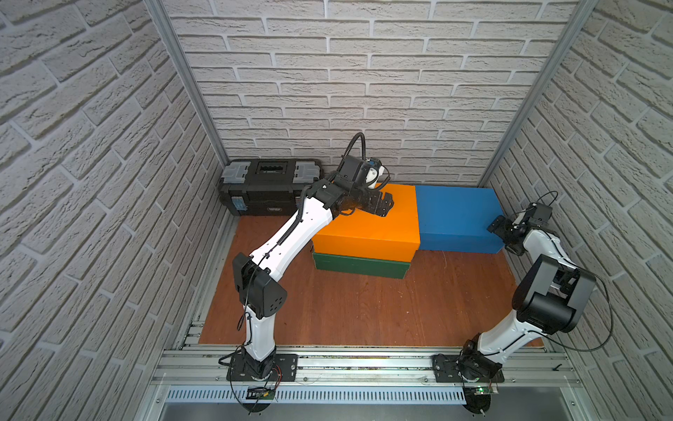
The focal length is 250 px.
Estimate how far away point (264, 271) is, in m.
0.464
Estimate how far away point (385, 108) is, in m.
0.961
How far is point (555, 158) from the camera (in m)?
0.818
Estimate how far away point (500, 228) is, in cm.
84.8
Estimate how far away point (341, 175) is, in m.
0.596
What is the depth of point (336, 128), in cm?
102.9
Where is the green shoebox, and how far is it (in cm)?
(327, 262), 89.6 cm
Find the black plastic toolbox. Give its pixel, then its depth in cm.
(246, 187), 99.0 cm
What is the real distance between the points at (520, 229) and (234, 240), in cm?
100.7
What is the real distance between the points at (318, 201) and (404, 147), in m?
0.695
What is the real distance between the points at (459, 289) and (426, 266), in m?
0.135
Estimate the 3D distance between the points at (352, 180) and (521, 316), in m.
0.450
